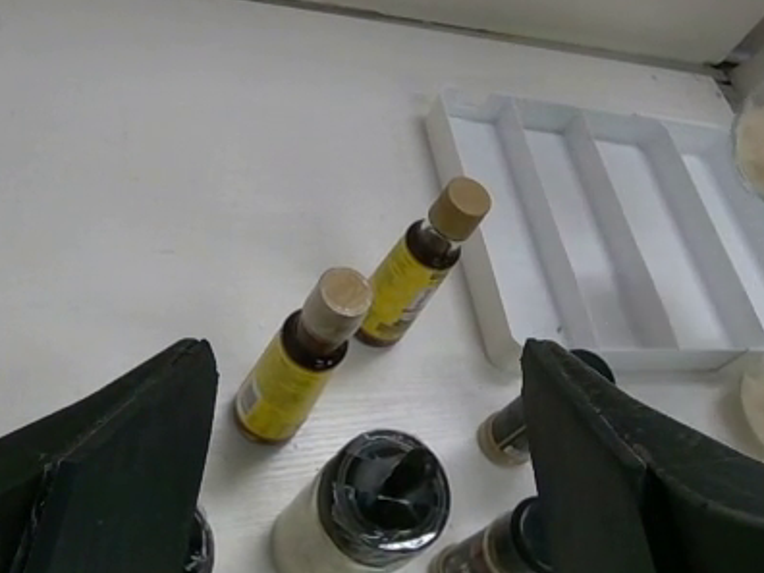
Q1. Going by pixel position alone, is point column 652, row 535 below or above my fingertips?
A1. Below.

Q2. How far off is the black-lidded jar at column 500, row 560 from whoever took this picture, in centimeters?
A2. ~39.3 cm.

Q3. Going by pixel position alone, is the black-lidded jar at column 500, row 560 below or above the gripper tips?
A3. Below.

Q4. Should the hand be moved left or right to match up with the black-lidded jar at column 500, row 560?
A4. Right.

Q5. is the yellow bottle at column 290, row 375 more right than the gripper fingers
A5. No.

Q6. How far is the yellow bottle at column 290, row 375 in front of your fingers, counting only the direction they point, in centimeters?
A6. ~12.6 cm.

